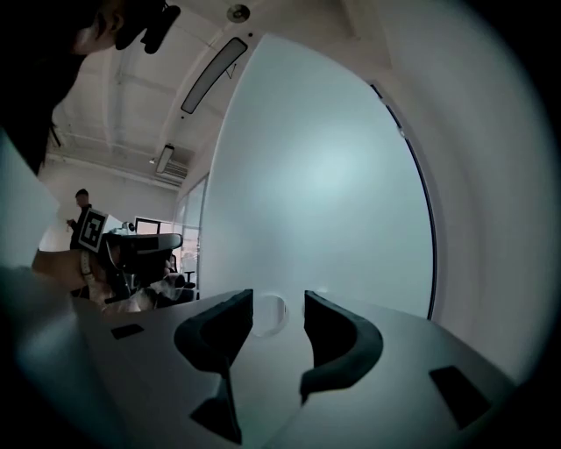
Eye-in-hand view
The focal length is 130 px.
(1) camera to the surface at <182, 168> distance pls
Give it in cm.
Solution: Depth: 319.7 cm.
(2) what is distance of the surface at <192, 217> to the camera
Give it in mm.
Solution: Estimated at 2303 mm.
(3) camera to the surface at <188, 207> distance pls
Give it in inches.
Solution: Roughly 101.0 in from the viewpoint.
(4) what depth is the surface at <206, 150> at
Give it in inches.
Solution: About 96.3 in from the camera.
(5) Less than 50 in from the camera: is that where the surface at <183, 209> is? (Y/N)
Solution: N.
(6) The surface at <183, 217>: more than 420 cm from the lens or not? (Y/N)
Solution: N.
